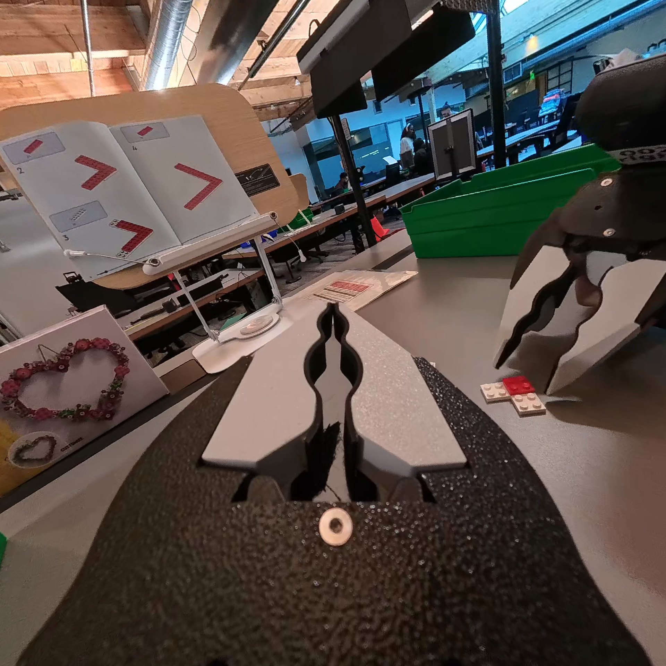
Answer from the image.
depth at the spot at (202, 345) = 0.519 m
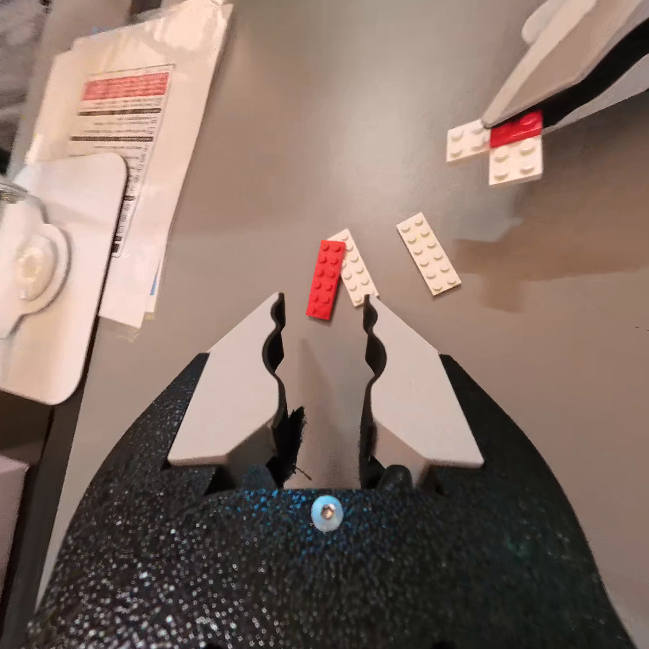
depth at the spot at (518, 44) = 0.159 m
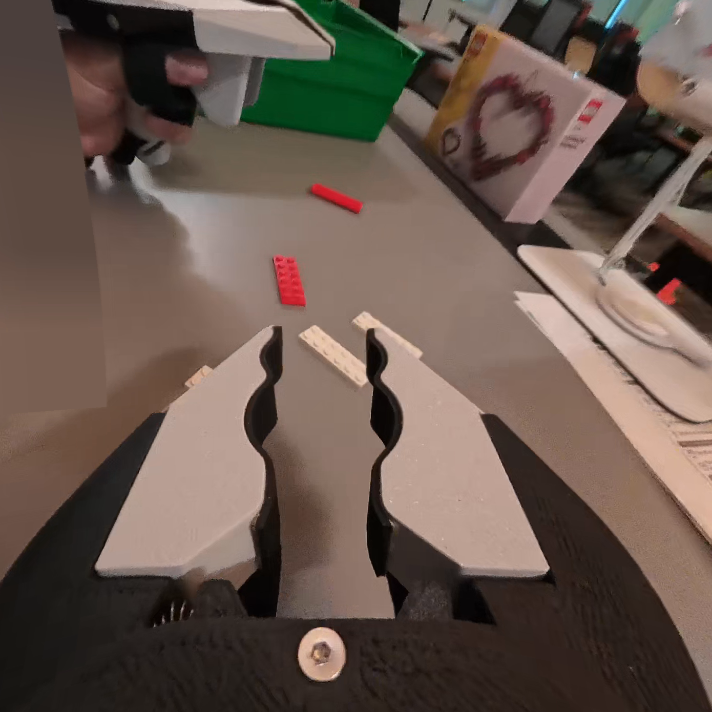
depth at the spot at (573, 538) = 0.070 m
